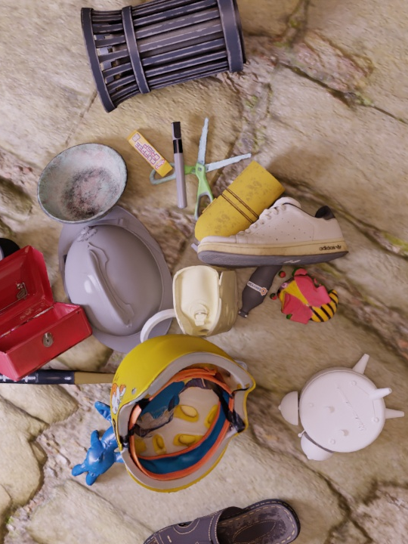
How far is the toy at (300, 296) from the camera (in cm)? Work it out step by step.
Edges: (287, 280), (326, 321)
Physical size across the line of sight: about 9.0 cm
Size in the image = sqrt((326 - 287)^2 + (321 - 280)^2) = 57 px
Focal length: about 690 px
Distance from the camera = focal length * physical size / size in the image = 690 * 9.0 / 57 = 108.9 cm
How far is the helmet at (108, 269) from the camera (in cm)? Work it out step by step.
Edges: (62, 226), (140, 341)
Physical size across the line of sight: about 22.6 cm
Size in the image = sqrt((140 - 62)^2 + (341 - 226)^2) = 139 px
Distance from the camera = focal length * physical size / size in the image = 690 * 22.6 / 139 = 112.2 cm
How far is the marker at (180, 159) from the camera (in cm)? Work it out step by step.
Edges: (176, 121), (182, 208)
Physical size across the line of sight: about 14.4 cm
Size in the image = sqrt((182 - 176)^2 + (208 - 121)^2) = 87 px
Distance from the camera = focal length * physical size / size in the image = 690 * 14.4 / 87 = 114.2 cm
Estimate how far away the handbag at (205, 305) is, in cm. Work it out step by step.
Edges: (205, 265), (205, 336)
Physical size across the line of sight: about 11.2 cm
Size in the image = 336 - 265 = 71 px
Distance from the camera = focal length * physical size / size in the image = 690 * 11.2 / 71 = 108.8 cm
